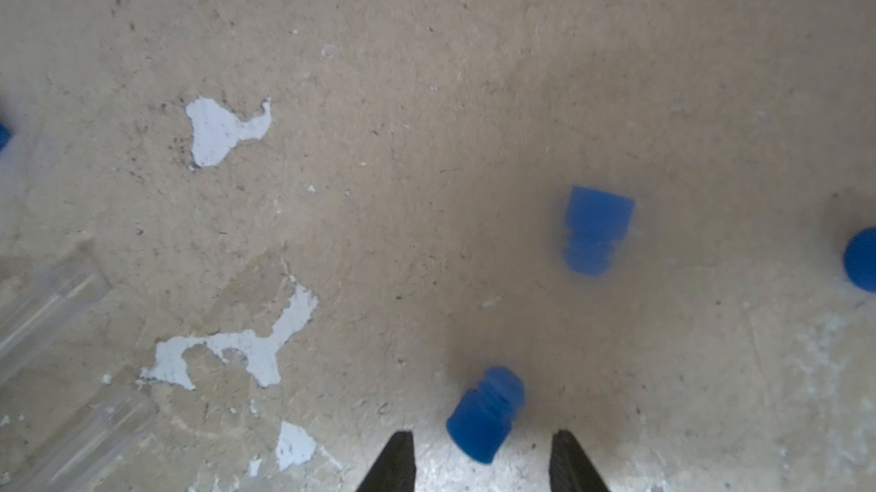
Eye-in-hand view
Q: How far to the left or right of where the gripper is pointing is the bare tube @ <108, 431>?
1. left 12.8cm
2. right 12.8cm
A: 1.
Q: What distance is the bare tube @ <108, 431> from the camera at?
1. 13.2cm
2. 9.3cm
A: 1.
